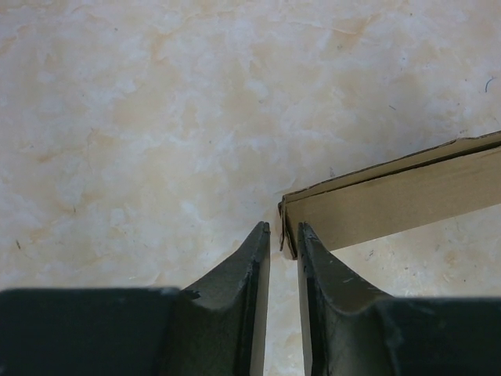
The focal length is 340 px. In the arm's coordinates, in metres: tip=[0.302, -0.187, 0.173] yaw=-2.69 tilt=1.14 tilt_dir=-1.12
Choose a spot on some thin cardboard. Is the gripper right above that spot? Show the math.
Thin cardboard: pixel (486, 170)
Spot straight below the gripper: (282, 256)
Offset right in the picture: about 0.108 m
Offset up in the picture: about 0.035 m
Picture right, in the arm's axes = (cos(yaw), sin(yaw)) = (cos(-2.69), sin(-2.69)) = (-0.900, -0.436)
Picture up, in the arm's axes = (-sin(yaw), cos(yaw)) = (0.436, -0.900)
Move = offset right * picture right + offset up * picture up = 0.108 * (-0.900, -0.436) + 0.035 * (0.436, -0.900) = (-0.082, -0.079) m
Target = tip + move = (0.302, -0.187) + (-0.082, -0.079) = (0.220, -0.266) m
Distance to move = sqrt((-0.082)^2 + (-0.079)^2) = 0.114 m
Lined up (within 0.02 m)? 0.114 >= 0.02, so no
